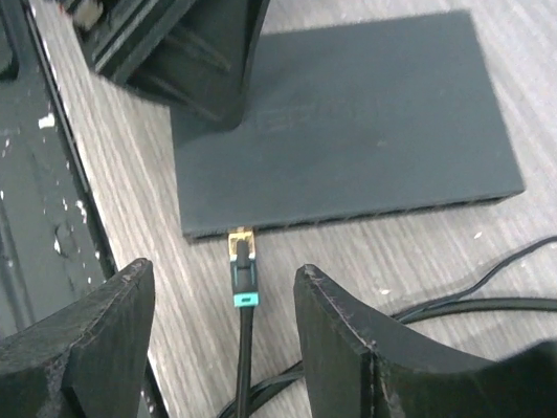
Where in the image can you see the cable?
[245, 380]

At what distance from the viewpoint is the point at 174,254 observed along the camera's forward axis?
0.726ft

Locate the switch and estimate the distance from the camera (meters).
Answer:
[348,118], 0.221 meters

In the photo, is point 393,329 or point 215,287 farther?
point 215,287

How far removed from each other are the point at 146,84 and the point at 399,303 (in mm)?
152

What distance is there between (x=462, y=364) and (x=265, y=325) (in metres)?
0.154

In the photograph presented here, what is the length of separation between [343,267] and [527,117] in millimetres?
130

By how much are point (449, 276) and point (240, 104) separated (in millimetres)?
130

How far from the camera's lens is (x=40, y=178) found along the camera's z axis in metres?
0.227

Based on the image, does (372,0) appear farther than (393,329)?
Yes

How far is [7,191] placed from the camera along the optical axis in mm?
223

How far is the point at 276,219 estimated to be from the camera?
206mm

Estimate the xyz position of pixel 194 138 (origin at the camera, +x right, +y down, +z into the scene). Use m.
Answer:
(-0.040, -0.033, 0.213)

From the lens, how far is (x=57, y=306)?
20.9cm

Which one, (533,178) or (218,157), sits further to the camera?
(533,178)

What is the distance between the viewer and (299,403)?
20.6cm

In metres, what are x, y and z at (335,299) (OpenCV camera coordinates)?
(0.013, 0.021, 0.108)

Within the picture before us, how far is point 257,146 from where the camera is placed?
0.703 ft

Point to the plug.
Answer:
(245, 269)

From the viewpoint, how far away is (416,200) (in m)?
0.212
